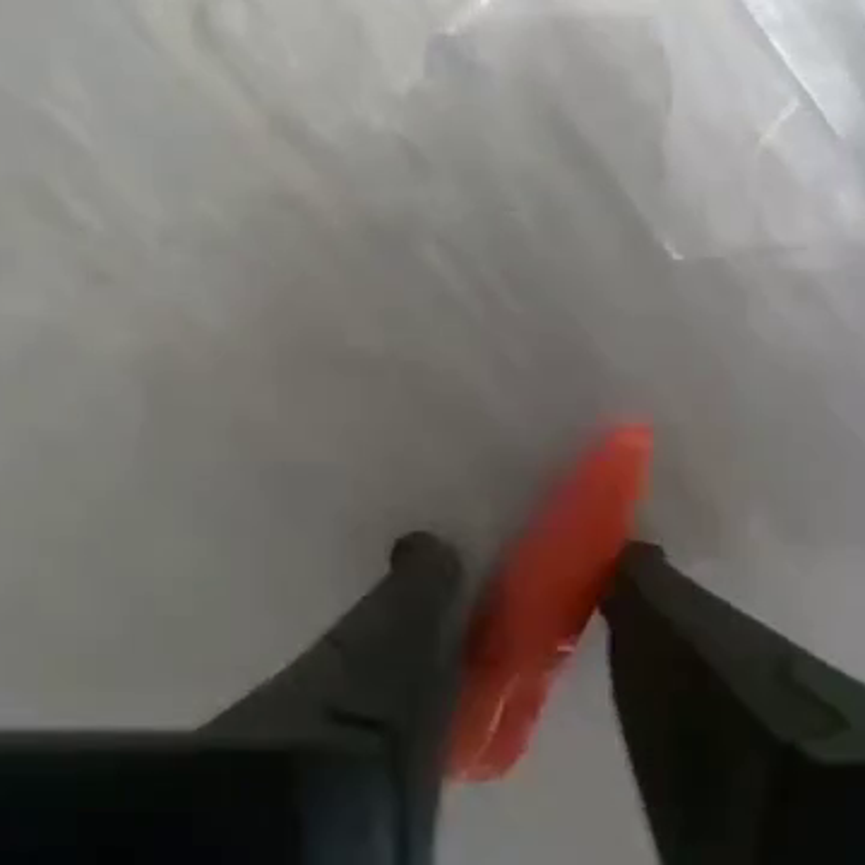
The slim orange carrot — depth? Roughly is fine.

About 10 centimeters.

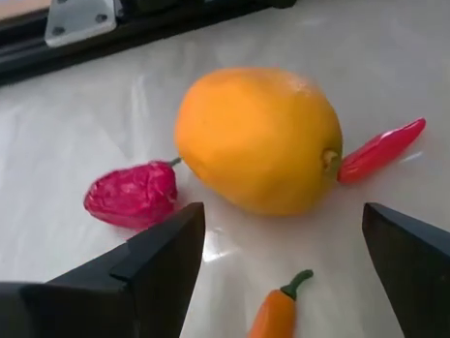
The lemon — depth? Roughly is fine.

About 10 centimeters.

